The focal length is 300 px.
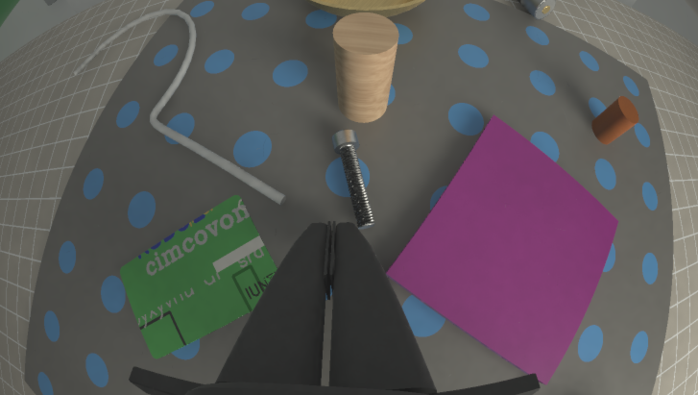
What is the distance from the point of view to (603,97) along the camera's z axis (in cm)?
16.3

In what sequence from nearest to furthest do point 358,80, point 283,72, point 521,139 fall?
1. point 358,80
2. point 521,139
3. point 283,72

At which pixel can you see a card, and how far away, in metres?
(198, 278), 0.131 metres

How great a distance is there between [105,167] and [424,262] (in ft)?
0.65

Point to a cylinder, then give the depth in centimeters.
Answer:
(364, 64), 11.2 centimeters

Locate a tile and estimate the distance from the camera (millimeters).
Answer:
(510,252), 126 millimeters

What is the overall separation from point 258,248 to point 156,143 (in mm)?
94

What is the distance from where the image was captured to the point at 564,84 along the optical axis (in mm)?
165

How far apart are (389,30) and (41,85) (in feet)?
1.17

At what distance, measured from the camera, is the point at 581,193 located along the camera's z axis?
0.13 meters

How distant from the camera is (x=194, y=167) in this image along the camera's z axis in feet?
0.49

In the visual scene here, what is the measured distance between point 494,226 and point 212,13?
9.49 inches

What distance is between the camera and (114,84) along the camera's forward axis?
17.5 cm

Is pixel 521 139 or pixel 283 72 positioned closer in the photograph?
pixel 521 139

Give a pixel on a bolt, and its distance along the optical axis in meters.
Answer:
[354,178], 0.136 meters

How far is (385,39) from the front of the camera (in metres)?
0.11

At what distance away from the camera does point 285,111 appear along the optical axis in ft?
0.52

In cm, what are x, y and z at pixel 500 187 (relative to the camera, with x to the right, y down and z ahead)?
(7.4, -0.4, 13.6)

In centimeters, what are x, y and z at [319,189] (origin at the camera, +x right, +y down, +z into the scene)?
(-1.4, -0.4, 14.5)

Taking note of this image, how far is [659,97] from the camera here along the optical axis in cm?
17.1

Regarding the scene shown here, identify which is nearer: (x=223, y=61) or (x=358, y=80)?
(x=358, y=80)
